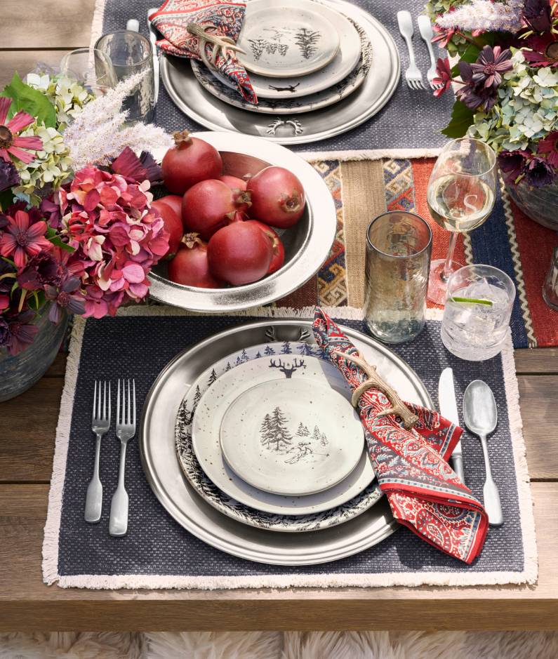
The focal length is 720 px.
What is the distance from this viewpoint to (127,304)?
109 centimetres

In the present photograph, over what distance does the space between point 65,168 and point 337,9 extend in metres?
0.85

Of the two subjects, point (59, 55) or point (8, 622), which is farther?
point (59, 55)

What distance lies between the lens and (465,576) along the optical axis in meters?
0.84

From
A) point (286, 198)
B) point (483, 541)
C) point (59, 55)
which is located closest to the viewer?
point (483, 541)

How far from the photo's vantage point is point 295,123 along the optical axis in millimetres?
1271

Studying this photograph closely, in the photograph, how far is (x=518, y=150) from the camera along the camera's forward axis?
98 centimetres

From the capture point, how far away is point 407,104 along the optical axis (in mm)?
1321

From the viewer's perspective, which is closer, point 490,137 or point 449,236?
point 490,137

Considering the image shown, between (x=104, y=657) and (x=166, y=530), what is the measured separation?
16.8 inches

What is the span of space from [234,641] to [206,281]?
0.58 m

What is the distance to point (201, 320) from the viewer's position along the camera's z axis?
3.51 ft

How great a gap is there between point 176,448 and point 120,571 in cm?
16

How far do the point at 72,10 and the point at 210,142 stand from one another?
2.00ft

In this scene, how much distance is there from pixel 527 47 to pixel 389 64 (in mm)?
394

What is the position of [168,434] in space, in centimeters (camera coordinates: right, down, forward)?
(-14, 14, 94)

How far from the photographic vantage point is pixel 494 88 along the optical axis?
38.2 inches

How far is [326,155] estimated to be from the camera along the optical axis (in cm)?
125

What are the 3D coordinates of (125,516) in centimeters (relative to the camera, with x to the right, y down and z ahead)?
(-19, 23, 89)

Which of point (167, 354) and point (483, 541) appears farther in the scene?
point (167, 354)

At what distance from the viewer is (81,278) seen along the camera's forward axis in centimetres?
83

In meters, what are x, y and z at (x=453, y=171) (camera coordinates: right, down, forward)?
(0.25, -0.22, 1.02)

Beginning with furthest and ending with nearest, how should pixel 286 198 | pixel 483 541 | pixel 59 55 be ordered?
pixel 59 55 → pixel 286 198 → pixel 483 541
